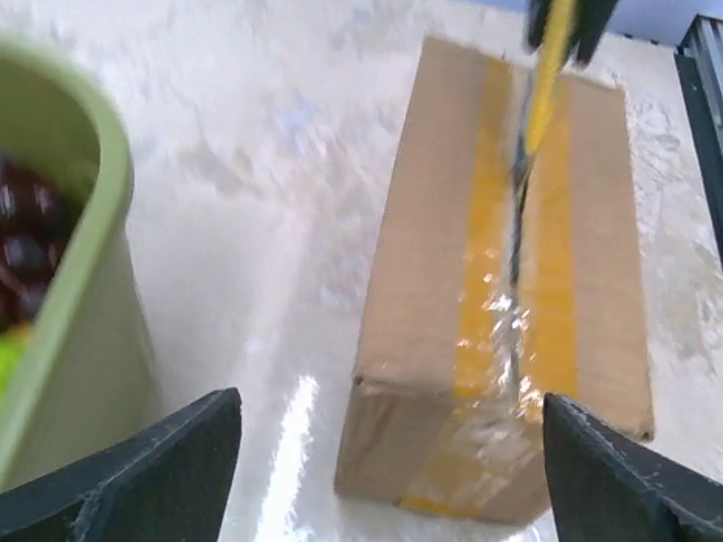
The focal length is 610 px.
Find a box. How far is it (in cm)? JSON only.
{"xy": [463, 355], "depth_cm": 21.9}
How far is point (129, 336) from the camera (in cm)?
26.0
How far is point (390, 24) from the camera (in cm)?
56.5
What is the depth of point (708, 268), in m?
0.46
